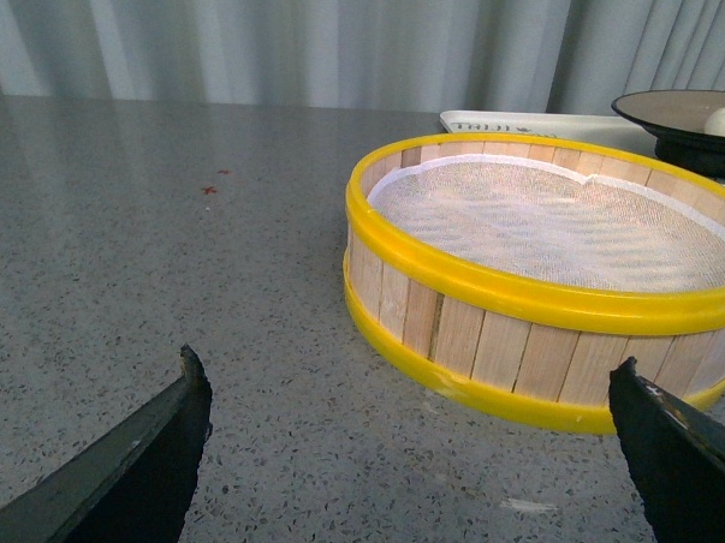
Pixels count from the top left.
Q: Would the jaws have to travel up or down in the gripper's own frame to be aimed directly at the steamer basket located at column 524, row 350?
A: down
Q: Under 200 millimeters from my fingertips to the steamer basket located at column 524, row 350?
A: yep
